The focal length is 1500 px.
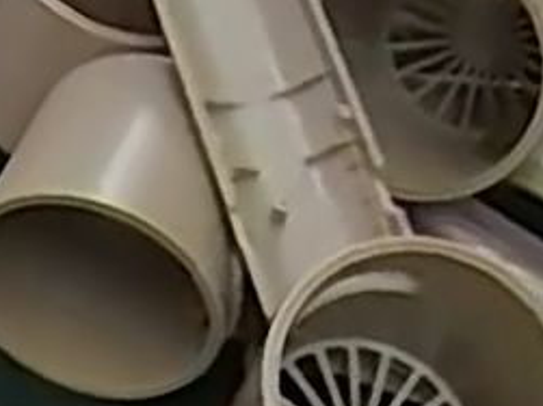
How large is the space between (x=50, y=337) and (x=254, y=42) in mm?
78

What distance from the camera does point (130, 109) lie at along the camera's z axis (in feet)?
1.02

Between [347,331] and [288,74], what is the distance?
5.5 cm

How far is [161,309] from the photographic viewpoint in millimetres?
327

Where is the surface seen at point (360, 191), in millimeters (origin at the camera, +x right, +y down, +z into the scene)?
(18, -2, 309)

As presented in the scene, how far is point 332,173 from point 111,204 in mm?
50

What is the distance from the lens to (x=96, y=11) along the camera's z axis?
329 millimetres

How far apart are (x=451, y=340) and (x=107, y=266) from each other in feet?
0.26

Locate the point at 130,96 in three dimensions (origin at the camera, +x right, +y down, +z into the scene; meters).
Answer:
(-0.029, -0.023, 0.313)

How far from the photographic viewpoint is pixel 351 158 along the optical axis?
0.31 metres

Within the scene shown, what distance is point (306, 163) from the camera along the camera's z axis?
0.31 meters

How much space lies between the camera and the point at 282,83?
12.45 inches

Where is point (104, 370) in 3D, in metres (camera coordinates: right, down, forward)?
(-0.036, 0.037, 0.324)

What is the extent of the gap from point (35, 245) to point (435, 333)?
3.57 inches

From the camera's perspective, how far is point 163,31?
31.5 cm

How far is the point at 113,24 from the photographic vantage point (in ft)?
1.07

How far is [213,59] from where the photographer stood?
1.038 ft

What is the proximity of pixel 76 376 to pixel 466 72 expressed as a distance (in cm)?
12.8
